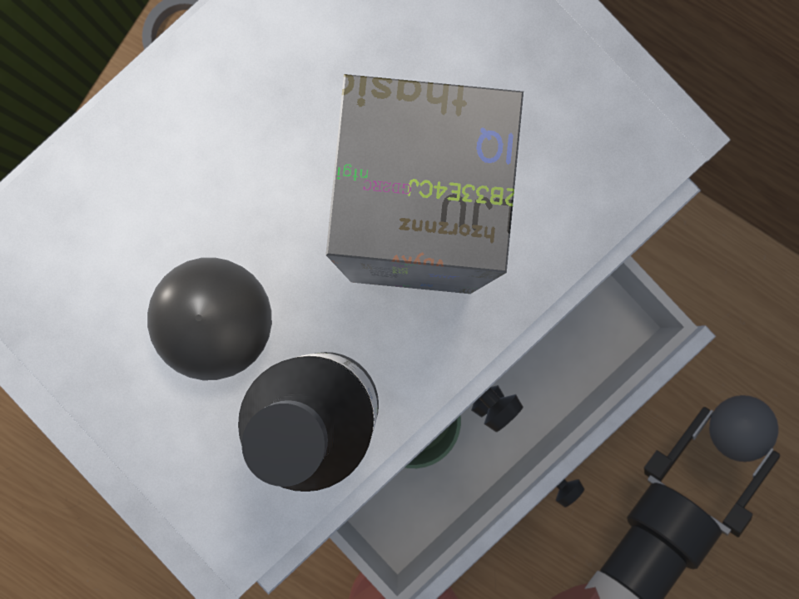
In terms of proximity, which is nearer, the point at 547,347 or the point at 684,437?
the point at 547,347

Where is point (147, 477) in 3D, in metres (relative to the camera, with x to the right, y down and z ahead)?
(-0.143, 0.102, 0.627)

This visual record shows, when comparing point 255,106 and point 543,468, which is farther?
point 543,468

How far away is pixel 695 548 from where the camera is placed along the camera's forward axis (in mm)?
1045

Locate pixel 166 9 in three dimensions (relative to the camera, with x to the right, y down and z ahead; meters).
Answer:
(-0.269, -0.335, 1.273)

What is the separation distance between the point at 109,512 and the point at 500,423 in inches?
28.71

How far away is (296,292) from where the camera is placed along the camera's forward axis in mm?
630

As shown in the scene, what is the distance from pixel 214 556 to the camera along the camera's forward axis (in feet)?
2.05

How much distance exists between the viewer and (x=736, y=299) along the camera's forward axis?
4.208 feet

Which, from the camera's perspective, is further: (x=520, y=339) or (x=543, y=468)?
(x=543, y=468)

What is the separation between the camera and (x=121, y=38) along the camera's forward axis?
195.1 cm

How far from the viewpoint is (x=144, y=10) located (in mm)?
1294

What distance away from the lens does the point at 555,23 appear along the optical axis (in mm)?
635

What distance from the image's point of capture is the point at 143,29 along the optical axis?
1.27m

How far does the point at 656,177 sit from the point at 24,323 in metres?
0.37

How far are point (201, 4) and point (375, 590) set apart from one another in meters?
0.71

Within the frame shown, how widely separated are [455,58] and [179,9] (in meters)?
0.74
